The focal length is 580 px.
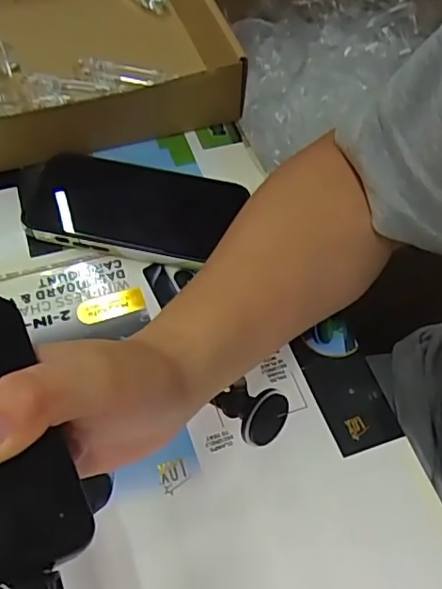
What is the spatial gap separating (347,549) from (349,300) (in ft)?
0.471

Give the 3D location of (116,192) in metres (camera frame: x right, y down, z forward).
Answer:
(-0.072, -0.071, 0.405)

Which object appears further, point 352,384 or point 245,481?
point 352,384

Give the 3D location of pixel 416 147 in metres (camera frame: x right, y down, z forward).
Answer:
(0.105, -0.079, 0.308)

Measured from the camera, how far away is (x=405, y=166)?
31.7cm

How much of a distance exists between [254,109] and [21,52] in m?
0.258

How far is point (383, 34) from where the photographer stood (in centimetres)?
62.1

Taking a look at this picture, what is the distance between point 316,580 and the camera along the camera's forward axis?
0.944ft

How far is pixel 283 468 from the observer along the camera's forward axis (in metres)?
0.316

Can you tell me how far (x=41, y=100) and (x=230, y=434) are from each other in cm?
30.2

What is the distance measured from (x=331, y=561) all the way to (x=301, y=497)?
35 millimetres

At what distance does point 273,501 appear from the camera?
307 millimetres

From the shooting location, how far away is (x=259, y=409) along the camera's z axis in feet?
1.101

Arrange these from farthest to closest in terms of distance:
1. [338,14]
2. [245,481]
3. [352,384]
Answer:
1. [338,14]
2. [352,384]
3. [245,481]

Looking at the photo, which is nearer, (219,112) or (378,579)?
(378,579)

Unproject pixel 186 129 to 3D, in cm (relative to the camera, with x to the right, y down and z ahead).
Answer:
(-2.7, -13.2, 46.7)

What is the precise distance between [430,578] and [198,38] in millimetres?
535

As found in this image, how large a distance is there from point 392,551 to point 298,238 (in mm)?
172

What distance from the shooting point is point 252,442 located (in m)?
0.323

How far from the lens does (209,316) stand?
0.879 feet

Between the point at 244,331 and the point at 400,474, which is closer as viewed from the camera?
the point at 244,331

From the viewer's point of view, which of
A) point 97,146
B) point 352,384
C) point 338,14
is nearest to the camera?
point 352,384

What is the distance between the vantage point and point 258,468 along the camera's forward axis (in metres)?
0.316
